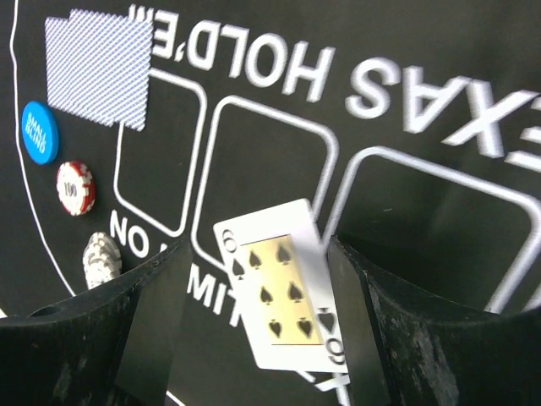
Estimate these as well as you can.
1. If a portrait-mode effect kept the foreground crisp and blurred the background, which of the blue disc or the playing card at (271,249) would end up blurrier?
the blue disc
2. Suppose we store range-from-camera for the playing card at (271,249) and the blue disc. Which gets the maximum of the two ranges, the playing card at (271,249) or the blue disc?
the blue disc
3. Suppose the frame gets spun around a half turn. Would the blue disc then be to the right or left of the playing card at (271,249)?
right
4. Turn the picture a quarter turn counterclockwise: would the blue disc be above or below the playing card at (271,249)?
below
